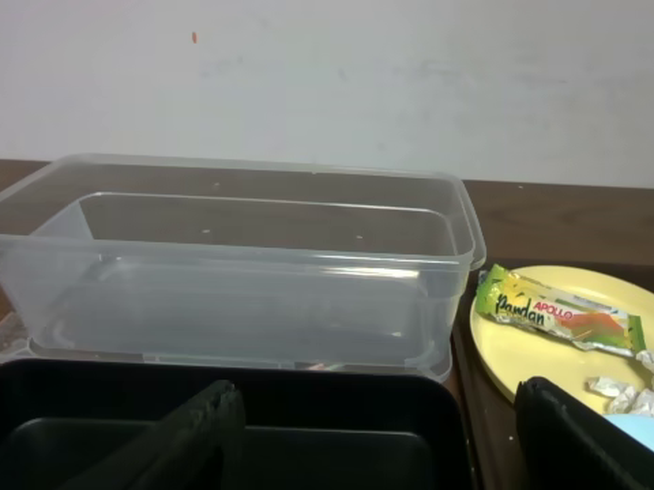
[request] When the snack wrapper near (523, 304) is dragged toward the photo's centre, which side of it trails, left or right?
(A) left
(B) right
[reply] B
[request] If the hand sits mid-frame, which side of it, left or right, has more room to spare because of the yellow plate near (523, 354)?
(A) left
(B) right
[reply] A
